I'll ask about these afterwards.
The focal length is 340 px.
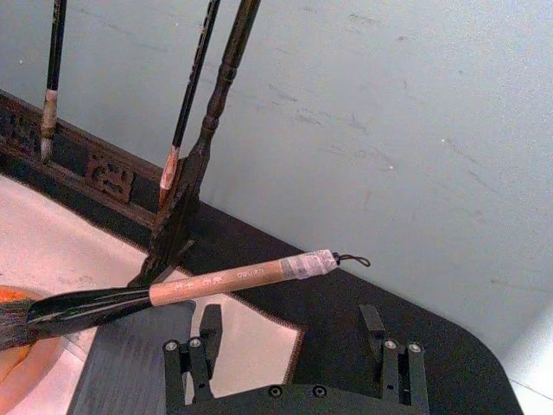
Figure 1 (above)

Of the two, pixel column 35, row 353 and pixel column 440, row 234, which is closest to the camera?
Pixel column 35, row 353.
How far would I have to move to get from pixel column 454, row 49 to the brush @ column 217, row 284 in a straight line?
0.338 m.
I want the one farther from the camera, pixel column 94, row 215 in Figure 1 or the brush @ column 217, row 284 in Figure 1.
Pixel column 94, row 215 in Figure 1.
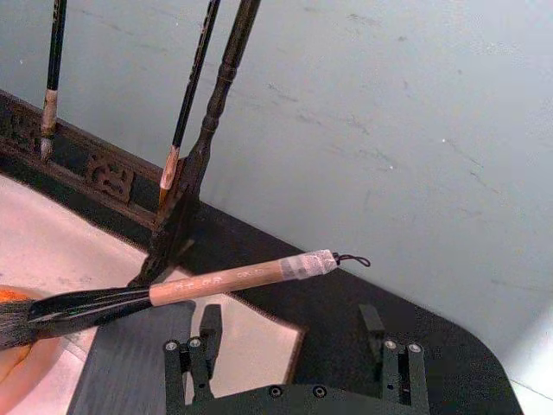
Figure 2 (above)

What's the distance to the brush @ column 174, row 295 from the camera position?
0.204 m.
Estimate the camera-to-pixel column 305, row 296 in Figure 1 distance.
0.385 m.
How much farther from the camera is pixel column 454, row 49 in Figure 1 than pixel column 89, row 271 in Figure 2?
0.047 m.
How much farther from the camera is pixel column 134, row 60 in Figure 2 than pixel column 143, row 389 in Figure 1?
0.249 m.
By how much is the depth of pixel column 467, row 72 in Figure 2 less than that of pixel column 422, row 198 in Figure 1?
0.058 m.
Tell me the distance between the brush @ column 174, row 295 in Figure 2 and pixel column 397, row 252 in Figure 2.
0.327 m.
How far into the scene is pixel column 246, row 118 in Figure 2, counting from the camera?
0.436 m.
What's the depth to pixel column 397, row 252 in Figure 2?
0.444 m.
